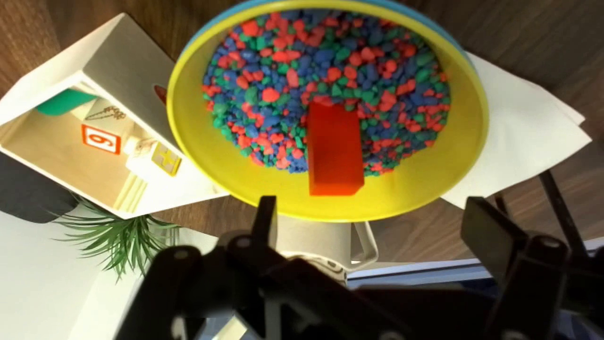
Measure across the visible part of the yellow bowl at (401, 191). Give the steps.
Actual span ≈ 16.6 cm
Edges: (167, 110), (487, 110)
Span in pixels = 487 - 167 = 320 px
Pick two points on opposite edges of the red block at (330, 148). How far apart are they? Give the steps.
Actual span ≈ 3.2 cm
Edges: (307, 150), (361, 147)
Span in pixels = √((361 - 307)² + (150 - 147)²) = 54 px
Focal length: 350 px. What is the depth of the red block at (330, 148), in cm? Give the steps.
Distance from the camera = focal length × actual span / span in pixels = 350 × 3.2 / 54 = 20.7 cm
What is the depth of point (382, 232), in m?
0.439
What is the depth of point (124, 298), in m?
1.326
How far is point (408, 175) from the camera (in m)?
0.247
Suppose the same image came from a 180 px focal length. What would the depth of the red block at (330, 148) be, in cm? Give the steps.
Distance from the camera = focal length × actual span / span in pixels = 180 × 3.2 / 54 = 10.7 cm
